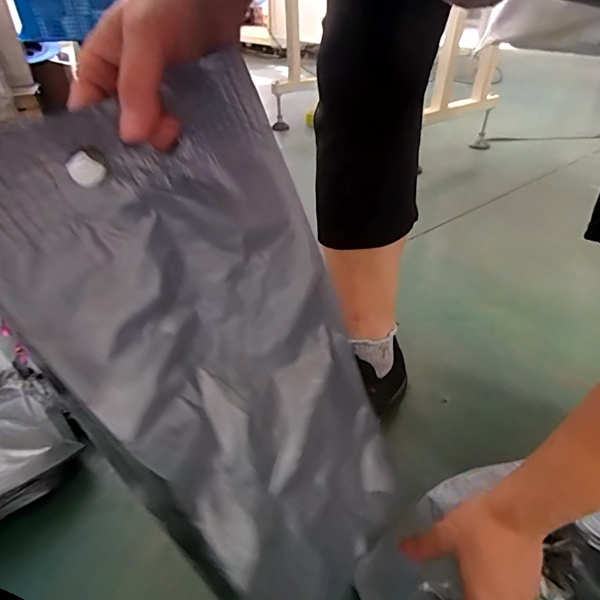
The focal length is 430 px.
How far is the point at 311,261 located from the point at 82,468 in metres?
0.413

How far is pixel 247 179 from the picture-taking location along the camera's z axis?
0.273m

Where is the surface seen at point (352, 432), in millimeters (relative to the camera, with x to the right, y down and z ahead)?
(44, 113, 369)

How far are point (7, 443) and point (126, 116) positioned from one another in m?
0.407

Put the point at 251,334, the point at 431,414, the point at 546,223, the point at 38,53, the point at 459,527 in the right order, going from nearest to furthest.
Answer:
the point at 251,334 < the point at 459,527 < the point at 431,414 < the point at 546,223 < the point at 38,53

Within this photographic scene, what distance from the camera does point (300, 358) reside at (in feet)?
1.059

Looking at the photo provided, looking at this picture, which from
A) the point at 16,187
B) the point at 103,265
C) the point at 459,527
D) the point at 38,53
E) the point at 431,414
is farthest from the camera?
the point at 38,53

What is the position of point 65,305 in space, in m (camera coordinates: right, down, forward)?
(-0.116, 0.003, 0.213)

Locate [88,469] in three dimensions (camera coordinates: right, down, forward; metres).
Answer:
(-0.256, 0.205, 0.524)

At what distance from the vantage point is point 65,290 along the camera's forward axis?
0.698ft

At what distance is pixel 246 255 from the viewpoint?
281mm

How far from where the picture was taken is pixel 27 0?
4.866ft

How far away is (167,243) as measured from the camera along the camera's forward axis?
0.806 feet

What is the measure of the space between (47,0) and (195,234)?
1.807 m

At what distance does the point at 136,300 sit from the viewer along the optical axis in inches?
9.39

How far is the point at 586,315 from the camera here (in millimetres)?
812

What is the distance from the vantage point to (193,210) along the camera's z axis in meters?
0.253

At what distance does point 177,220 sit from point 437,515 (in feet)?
1.248

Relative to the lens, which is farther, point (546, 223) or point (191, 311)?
point (546, 223)

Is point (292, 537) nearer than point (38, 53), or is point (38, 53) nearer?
point (292, 537)

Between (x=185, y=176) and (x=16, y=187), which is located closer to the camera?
(x=16, y=187)

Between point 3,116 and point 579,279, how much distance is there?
6.888 feet

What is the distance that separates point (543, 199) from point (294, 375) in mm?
1093
